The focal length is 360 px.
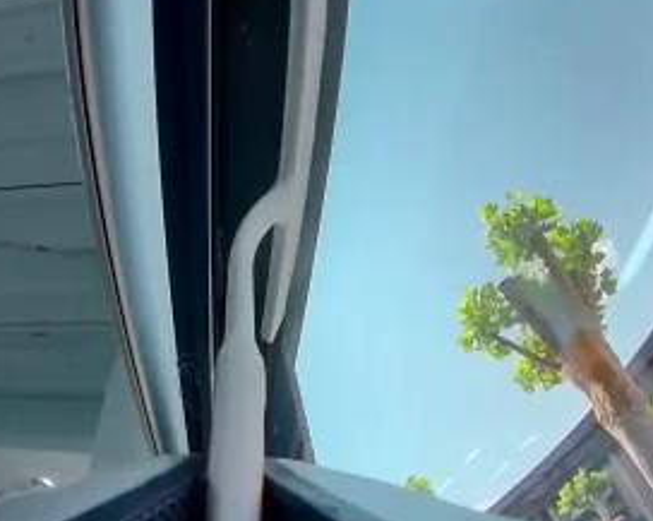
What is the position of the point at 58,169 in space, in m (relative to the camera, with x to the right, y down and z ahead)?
(-0.958, -0.355, 1.079)

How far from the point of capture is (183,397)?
0.383 metres

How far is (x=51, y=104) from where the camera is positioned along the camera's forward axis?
38.22 inches

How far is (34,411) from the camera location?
157.8 centimetres

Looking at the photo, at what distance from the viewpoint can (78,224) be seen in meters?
1.200

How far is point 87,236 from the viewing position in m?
1.238

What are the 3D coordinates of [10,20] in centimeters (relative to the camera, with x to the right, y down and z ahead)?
(-98.1, -83.2, 78.9)

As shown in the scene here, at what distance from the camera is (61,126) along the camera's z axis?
101.4 centimetres

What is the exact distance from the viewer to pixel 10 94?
90.1 cm

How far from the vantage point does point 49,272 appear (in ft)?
4.127

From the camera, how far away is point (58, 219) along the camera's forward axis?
1.165m
